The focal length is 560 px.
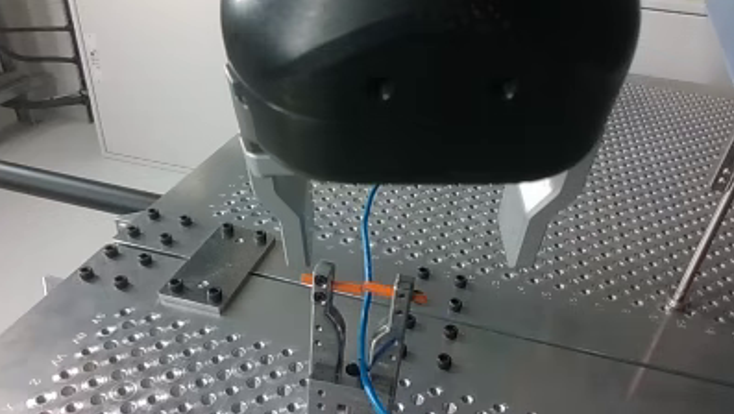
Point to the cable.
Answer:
[367,267]

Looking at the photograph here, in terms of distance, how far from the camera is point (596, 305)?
0.435 meters

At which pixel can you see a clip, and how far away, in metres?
(326, 333), 0.190 metres

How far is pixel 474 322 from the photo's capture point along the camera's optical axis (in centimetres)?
40.8

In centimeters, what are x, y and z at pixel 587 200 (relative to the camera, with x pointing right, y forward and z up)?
(22.5, 57.8, 0.6)

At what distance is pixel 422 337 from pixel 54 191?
42.9cm

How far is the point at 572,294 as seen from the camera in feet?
1.459

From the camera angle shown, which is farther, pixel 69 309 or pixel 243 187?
pixel 243 187

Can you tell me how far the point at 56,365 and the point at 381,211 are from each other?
0.293 m

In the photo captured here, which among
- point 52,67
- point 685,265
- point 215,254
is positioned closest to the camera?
point 215,254

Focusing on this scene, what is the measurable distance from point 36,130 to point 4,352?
2.068 metres

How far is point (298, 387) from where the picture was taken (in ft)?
1.132

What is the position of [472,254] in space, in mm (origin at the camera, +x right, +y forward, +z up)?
(91, 482, -41)

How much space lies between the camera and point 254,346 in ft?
1.225

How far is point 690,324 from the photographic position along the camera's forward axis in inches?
16.66

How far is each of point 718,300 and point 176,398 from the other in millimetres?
415

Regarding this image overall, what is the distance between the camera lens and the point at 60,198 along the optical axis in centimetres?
59.1

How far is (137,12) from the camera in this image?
1655mm

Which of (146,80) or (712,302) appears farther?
(146,80)

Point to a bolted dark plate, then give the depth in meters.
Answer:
(215,267), 0.433 meters
